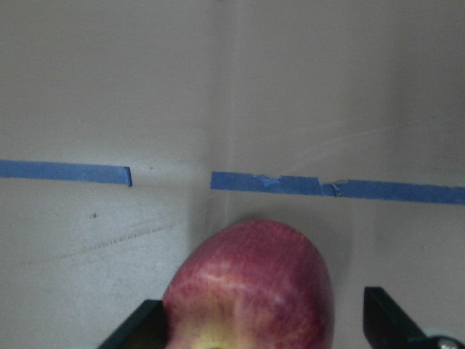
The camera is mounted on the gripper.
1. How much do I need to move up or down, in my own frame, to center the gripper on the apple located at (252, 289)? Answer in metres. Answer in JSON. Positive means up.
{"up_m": 0.012}
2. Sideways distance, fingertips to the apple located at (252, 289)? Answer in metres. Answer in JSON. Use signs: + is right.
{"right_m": -0.004}
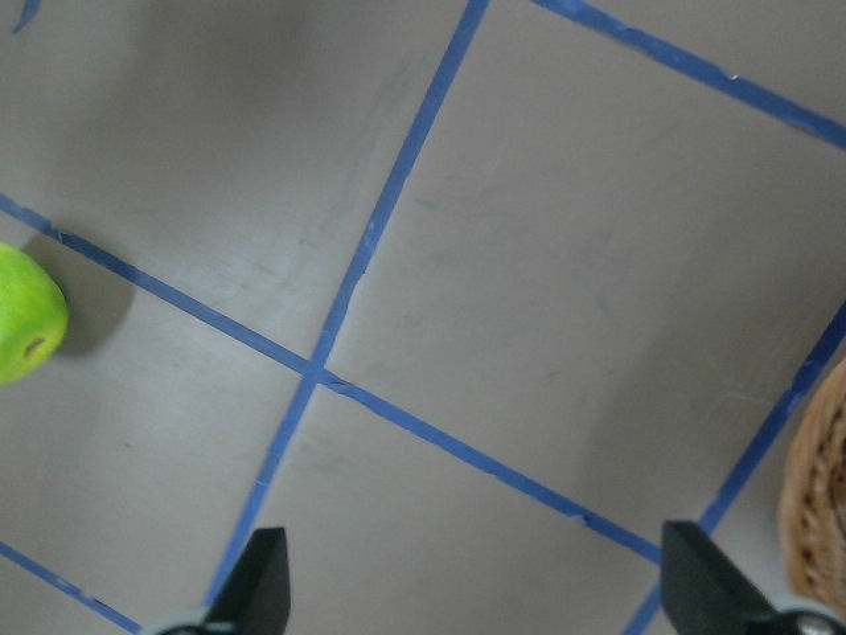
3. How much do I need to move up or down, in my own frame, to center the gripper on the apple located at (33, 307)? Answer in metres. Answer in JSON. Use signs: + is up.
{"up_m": 0.041}
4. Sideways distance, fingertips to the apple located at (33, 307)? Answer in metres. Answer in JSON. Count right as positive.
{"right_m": -0.242}
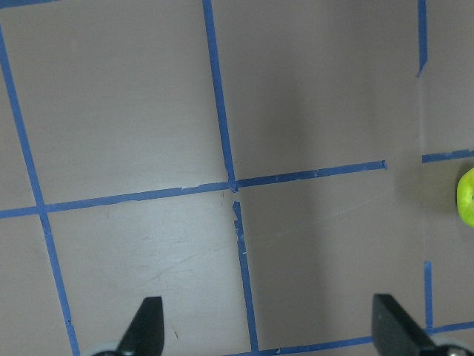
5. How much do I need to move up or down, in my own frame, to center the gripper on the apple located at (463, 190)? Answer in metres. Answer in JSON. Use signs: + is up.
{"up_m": 0.014}
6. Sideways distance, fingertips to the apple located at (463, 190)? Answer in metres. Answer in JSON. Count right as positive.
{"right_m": 0.258}
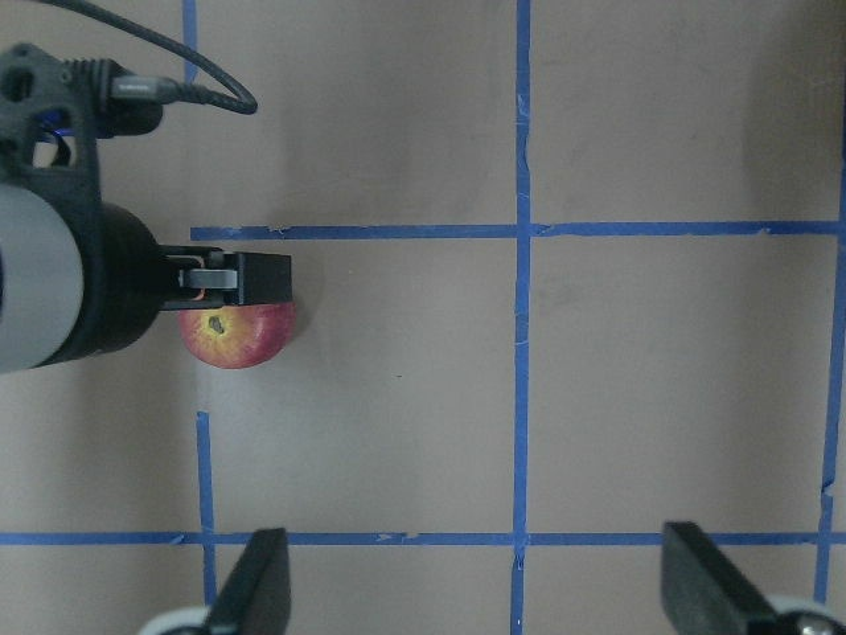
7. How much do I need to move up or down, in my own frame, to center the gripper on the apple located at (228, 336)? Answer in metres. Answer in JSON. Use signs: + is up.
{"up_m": 0.018}
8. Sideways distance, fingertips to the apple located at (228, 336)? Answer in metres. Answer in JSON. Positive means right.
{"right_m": -0.143}
